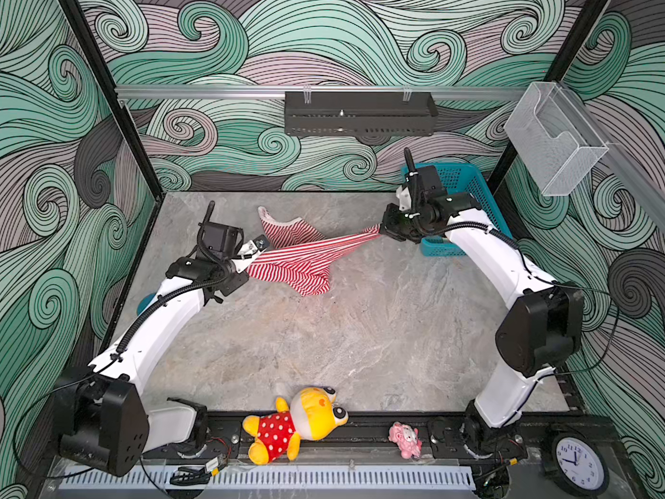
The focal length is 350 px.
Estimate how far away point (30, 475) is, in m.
0.704
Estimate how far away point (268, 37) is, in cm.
87.7
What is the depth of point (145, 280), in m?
1.010
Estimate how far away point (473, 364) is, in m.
0.854
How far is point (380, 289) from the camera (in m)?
0.997
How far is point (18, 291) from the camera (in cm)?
68.1
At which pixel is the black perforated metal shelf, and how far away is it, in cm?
(406, 112), 97.0 cm
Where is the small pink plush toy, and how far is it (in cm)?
(408, 440), 71.6 cm
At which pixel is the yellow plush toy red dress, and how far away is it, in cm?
(312, 414), 71.2 cm
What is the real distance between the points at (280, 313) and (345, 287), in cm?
20.2
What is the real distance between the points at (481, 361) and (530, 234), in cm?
43.8
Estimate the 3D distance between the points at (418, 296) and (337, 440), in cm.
42.3
